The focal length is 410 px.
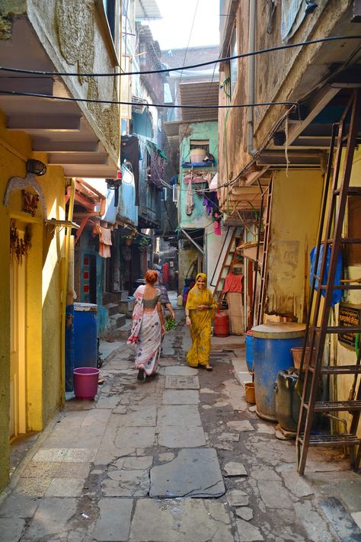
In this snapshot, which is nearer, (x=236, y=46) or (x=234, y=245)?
(x=236, y=46)

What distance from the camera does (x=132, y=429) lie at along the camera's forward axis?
5082mm

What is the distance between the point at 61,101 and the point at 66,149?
4.20 ft

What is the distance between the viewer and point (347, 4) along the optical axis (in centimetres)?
219

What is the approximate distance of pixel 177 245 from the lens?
26266mm

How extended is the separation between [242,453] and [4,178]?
3682 millimetres

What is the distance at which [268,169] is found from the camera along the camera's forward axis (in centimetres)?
570

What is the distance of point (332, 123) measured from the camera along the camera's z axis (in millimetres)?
3805

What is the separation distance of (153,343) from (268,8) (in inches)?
206

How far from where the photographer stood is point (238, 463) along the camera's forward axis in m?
4.19

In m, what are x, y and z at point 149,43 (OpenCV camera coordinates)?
(-1.61, -11.85, 21.14)

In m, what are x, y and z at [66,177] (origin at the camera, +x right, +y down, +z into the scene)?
(-1.65, -1.36, 5.88)

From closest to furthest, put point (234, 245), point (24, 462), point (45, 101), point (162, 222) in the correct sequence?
point (45, 101)
point (24, 462)
point (234, 245)
point (162, 222)

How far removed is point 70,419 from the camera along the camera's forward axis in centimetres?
534

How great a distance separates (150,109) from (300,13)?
19813 mm

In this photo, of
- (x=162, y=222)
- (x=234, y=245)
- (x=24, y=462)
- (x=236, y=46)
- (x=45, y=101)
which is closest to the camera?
(x=45, y=101)

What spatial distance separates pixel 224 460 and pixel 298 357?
4.82 feet

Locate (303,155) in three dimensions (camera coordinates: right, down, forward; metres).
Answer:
(1.49, -1.40, 4.93)

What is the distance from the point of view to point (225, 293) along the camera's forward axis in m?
12.3

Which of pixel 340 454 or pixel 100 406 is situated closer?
pixel 340 454

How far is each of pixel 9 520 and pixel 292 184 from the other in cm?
483

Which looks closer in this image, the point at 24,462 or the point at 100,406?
the point at 24,462

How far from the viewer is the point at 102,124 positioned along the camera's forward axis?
181 inches
